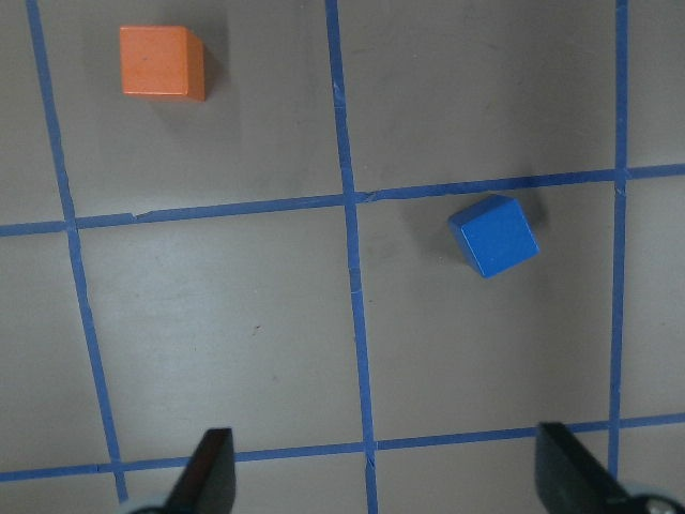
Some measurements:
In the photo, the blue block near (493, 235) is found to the right of the gripper.
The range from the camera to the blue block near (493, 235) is 38.9 cm.
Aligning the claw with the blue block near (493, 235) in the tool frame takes 10.4 cm right and 4.9 cm up.
